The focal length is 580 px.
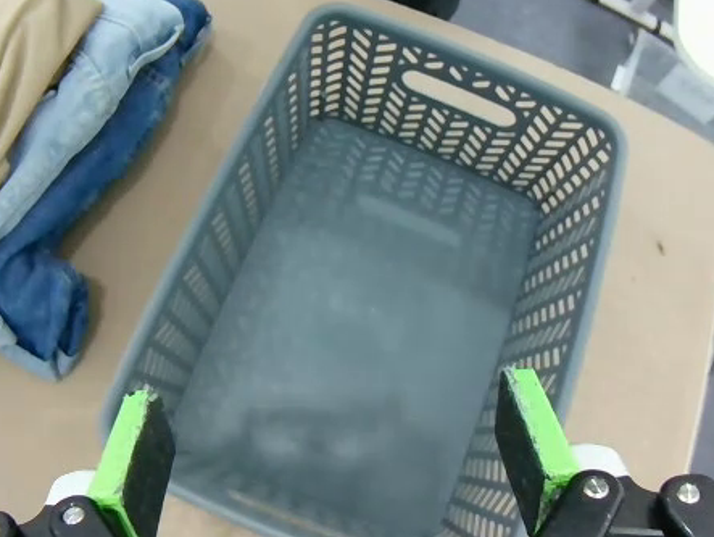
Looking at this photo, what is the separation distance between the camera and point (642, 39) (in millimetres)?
1498

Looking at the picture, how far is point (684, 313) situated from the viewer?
453 mm

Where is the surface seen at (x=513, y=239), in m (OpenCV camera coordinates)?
(0.122, -0.022, 0.449)

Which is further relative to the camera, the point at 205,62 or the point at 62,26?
the point at 205,62

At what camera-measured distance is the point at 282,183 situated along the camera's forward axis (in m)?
0.441

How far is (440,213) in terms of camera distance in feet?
1.472

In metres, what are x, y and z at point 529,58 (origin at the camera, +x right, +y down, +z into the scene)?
(0.162, -0.195, 0.511)

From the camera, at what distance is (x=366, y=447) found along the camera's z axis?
0.393 metres

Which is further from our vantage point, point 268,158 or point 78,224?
point 78,224

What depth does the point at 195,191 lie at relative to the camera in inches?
17.22

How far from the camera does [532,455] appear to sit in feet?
0.343

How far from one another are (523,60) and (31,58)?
0.415m

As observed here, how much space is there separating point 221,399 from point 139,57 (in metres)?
0.244

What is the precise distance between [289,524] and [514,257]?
0.873 feet

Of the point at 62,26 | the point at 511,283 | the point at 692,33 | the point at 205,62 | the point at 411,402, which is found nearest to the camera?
the point at 62,26

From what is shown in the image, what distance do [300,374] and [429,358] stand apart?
9.2 cm

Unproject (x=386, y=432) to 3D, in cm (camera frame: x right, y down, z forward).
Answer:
(2.0, 11.4, 39.7)

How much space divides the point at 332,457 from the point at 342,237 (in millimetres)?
158

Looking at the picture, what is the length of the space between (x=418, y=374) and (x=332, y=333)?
6.7cm

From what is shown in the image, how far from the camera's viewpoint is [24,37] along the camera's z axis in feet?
1.035

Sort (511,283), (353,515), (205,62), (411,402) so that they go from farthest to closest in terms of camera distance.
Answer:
(205,62) → (511,283) → (411,402) → (353,515)

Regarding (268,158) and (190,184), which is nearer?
(268,158)

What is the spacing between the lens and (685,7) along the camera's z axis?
22.73 inches
